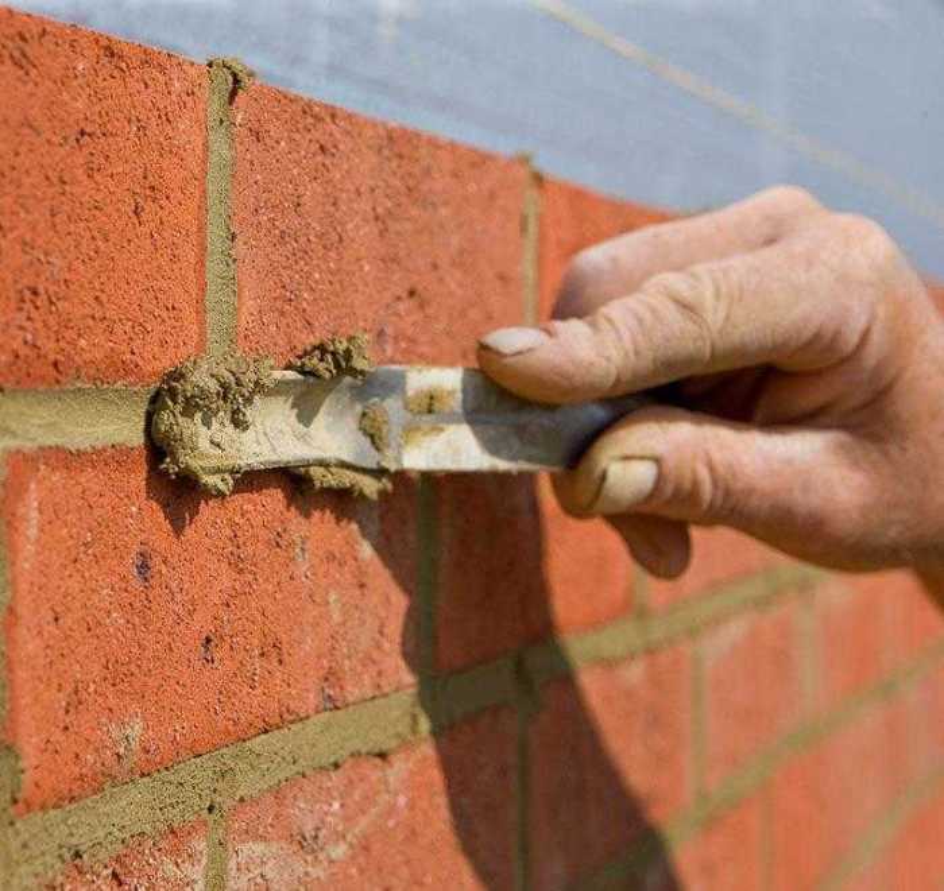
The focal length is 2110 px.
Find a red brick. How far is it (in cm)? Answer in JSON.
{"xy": [371, 232], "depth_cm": 53.0}
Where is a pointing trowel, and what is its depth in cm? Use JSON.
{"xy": [382, 426], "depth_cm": 51.2}
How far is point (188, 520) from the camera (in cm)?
46.4
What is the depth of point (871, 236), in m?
0.580
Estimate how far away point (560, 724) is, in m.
0.637
